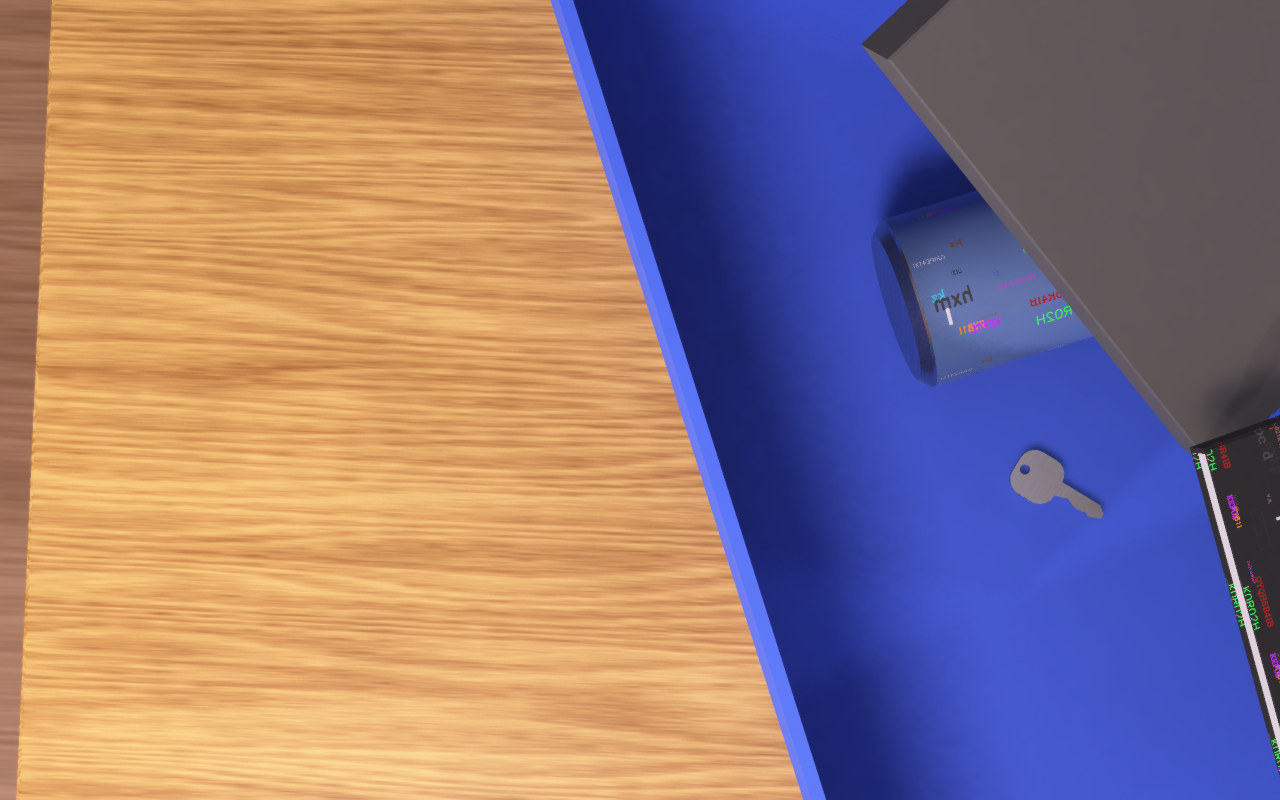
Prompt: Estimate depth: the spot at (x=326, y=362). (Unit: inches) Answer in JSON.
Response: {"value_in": 33.6}

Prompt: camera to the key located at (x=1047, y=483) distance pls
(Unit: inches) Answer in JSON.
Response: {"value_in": 33.3}

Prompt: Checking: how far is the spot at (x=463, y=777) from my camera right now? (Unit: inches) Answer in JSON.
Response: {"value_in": 33.4}

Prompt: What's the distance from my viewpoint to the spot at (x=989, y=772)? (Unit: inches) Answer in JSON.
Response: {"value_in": 33.3}

